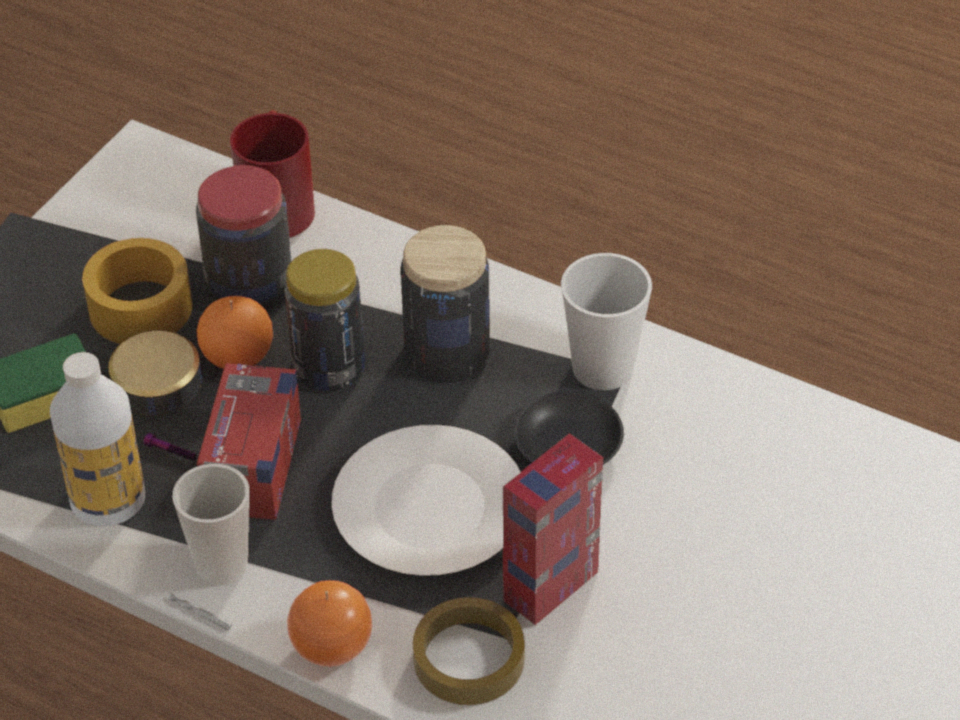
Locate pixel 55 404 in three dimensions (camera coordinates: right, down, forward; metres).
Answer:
(-0.369, 0.039, 1.991)

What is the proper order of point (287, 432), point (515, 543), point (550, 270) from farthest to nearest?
point (550, 270)
point (287, 432)
point (515, 543)

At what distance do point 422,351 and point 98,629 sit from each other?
102.8 centimetres

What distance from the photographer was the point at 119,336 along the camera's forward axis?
7.270 feet

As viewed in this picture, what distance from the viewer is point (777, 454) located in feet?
6.946

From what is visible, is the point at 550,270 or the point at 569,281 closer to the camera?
the point at 569,281

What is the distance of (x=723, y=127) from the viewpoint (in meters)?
3.680

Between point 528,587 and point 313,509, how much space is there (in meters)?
0.236

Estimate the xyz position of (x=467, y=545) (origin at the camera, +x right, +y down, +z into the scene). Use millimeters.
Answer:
(-11, 165, 2035)

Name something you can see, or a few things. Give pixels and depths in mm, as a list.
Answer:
- bowl [565,419]: 2143 mm

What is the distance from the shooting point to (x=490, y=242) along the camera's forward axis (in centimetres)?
350.4

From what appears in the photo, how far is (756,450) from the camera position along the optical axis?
212.1 centimetres

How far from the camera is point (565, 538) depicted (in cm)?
193.8

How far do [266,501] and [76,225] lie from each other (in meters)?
0.450

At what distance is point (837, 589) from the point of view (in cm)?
200.9

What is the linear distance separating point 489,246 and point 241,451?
4.933 feet

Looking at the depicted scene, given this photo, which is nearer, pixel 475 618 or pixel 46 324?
pixel 475 618

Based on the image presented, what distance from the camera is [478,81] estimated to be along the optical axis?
376.6cm
